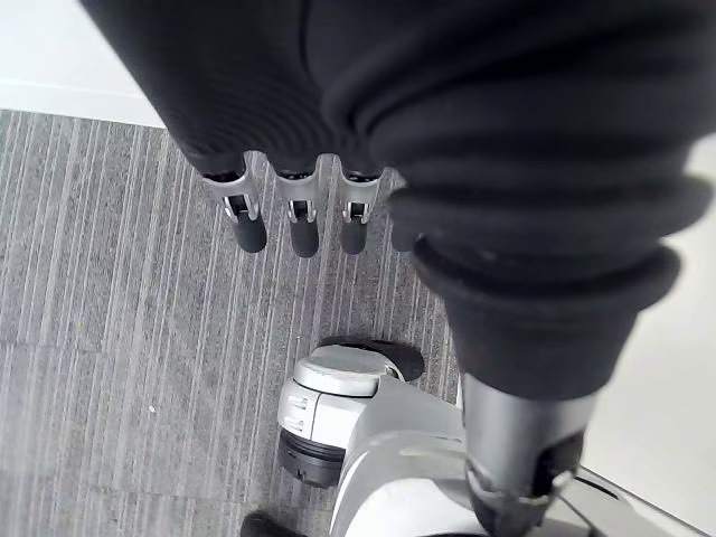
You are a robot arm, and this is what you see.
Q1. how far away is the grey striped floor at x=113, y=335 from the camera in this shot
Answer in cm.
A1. 56.5 cm

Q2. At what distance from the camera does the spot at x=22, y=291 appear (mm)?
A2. 553 mm

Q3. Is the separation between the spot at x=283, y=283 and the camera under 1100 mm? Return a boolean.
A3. true

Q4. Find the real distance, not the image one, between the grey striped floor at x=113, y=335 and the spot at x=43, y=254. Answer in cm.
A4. 17.8 cm

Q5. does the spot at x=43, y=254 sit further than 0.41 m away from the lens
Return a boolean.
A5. true

